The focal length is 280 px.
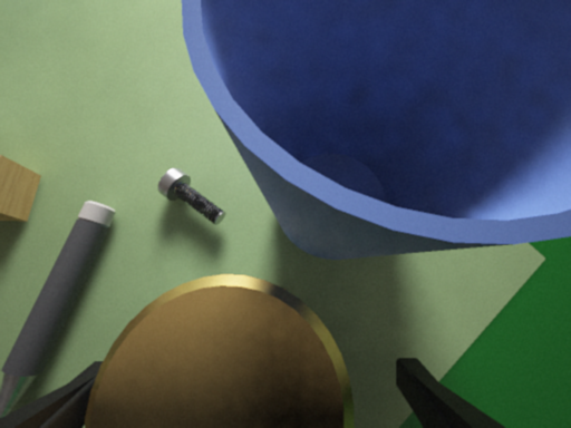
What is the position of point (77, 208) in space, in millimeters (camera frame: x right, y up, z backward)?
(-104, 3, -141)

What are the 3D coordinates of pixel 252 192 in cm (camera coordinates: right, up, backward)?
(-1.7, 1.1, -14.4)

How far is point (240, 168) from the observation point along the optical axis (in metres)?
0.148

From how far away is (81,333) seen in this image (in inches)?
4.87

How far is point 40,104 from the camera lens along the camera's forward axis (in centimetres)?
15.9

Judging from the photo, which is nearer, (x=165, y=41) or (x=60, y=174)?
(x=60, y=174)

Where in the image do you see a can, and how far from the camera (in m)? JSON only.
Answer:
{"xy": [223, 362], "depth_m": 0.089}

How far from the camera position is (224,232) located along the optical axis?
5.43 inches

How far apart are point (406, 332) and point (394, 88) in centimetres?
10.3

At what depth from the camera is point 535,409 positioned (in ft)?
0.385

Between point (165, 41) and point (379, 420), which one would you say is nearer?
point (379, 420)

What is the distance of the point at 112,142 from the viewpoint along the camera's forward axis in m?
0.152

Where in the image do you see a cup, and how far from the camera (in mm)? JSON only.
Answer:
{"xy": [395, 117], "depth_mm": 113}

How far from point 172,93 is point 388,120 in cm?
12.2

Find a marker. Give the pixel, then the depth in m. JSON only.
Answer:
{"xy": [54, 303], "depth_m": 0.116}

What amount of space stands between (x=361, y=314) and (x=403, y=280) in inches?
1.02

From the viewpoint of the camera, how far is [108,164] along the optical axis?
14.8 cm

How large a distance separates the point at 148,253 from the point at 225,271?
38 millimetres

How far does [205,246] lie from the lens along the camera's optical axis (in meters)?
0.136

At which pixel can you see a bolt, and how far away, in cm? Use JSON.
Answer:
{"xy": [181, 188], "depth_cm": 13.3}

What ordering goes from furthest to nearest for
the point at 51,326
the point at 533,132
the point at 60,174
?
the point at 60,174
the point at 51,326
the point at 533,132
